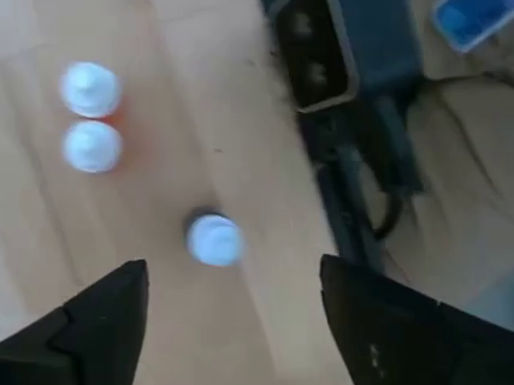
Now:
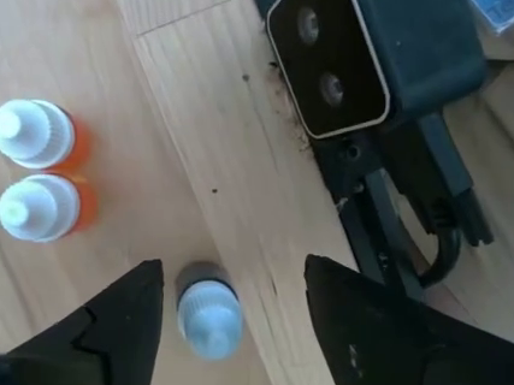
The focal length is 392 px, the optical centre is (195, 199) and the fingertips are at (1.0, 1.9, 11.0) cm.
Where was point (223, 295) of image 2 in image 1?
[224, 224]
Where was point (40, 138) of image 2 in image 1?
[102, 93]
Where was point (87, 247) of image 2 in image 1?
[114, 187]
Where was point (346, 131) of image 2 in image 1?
[325, 107]
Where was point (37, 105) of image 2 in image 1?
[104, 68]
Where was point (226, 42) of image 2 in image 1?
[235, 33]
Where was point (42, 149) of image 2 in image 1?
[101, 102]
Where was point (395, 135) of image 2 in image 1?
[361, 115]
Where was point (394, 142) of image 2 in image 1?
[361, 121]
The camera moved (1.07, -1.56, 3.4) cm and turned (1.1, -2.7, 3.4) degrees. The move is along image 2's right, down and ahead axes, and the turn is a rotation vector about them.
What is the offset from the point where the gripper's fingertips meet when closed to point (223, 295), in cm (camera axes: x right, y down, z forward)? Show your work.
Match in image 1: (224, 224)
Lens distortion: small
Without the rotation = (224, 224) rotated by (-1.1, 2.7, -3.4) degrees = (244, 229)
Disparity in y = 229 − 295 = -66 px
Pixels from centre = 229 − 199 = 30 px
Depth = (focal length × move down − pixels from centre × move ahead) / disparity = (392 × (-1.56) − 30 × 3.4) / (-66) = (-611.52 − 102) / (-66) = -713.52 / (-66) = 10.8 cm
Right of the camera = (x − centre x) × depth / focal length = (223 − 195) × 10.8 / 392 = 0.8 cm
Down from the camera = (y − centre y) × depth / focal length = (295 − 199) × 10.8 / 392 = 2.6 cm
Offset = (right, down, depth) − fingertips = (0.8, 2.6, 10.8) − (1.0, 1.9, 11.0) = (-0.2, 0.7, -0.2) cm
Between the fingers? yes
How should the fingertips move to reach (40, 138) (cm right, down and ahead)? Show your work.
Match in image 1: (102, 93)
Lens distortion: small
Without the rotation = (102, 93) rotated by (-1.1, 2.7, -3.4) degrees = (116, 107)
Disparity in x = 116 − 40 = 76 px
Pixels from centre = 116 − 195 = -79 px
Depth = (focal length × move right − pixels from centre × move ahead) / disparity = (392 × 1.07 − (-79) × 3.4) / 76 = (419.44 − (-268.6)) / 76 = 688.04 / 76 = 9.1 cm
Right of the camera = (x − centre x) × depth / focal length = (40 − 195) × 9.1 / 392 = -3.6 cm
Down from the camera = (y − centre y) × depth / focal length = (138 − 199) × 9.1 / 392 = -1.4 cm
Offset = (right, down, depth) − fingertips = (-3.6, -1.4, 9.1) − (1.0, 1.9, 11.0) = (-4.6, -3.3, -1.9) cm
Between the fingers? no
